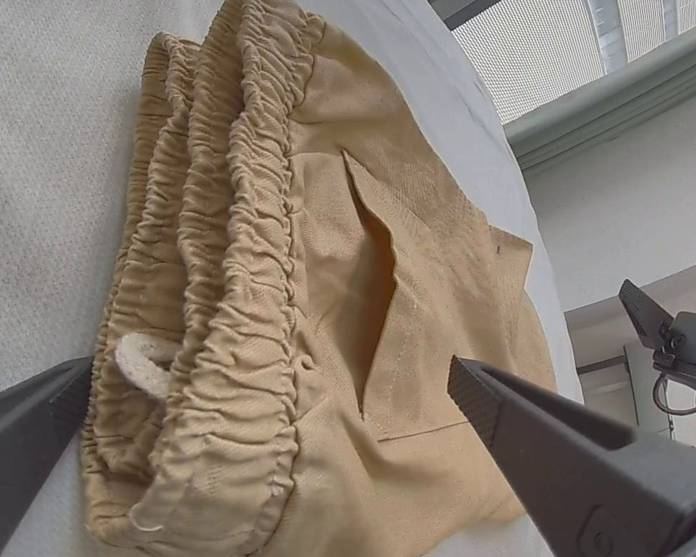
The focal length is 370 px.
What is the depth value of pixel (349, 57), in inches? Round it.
5 in
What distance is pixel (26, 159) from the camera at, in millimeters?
71 mm
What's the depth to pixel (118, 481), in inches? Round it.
3 in
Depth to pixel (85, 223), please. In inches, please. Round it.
3 in
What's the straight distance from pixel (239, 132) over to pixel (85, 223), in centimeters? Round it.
5 cm
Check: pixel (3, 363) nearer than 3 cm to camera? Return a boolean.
false
